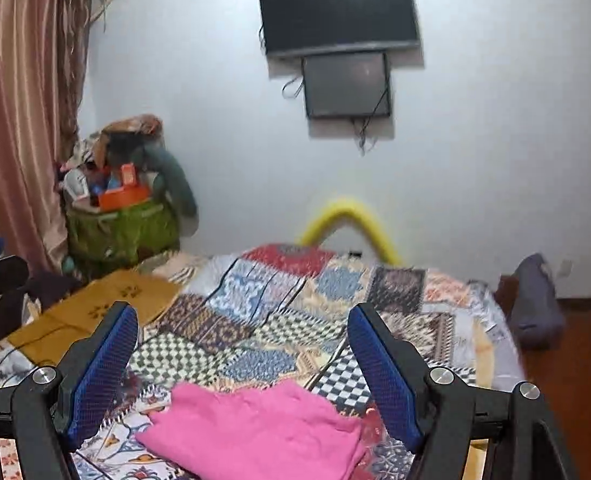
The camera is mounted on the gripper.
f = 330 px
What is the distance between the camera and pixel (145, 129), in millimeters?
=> 1661 millimeters
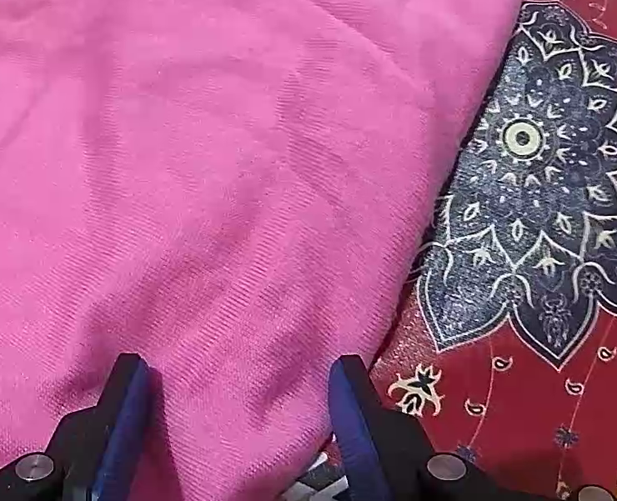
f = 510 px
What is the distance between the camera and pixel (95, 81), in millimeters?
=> 149 millimeters
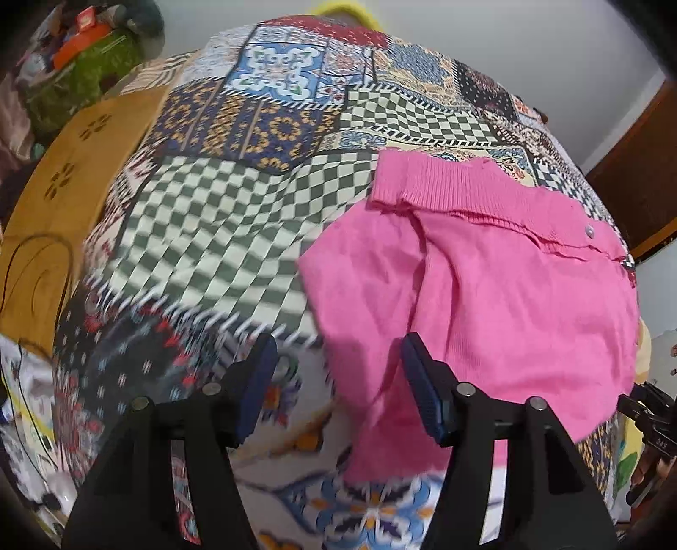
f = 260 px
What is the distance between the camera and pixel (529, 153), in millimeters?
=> 235 millimeters
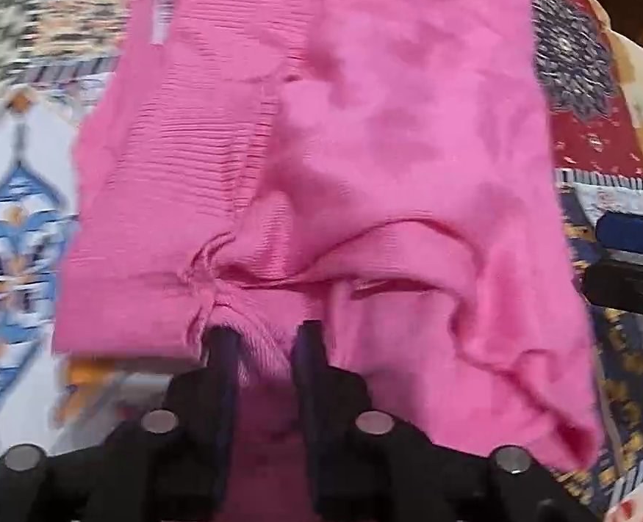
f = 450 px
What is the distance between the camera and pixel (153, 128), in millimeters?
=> 147 millimeters
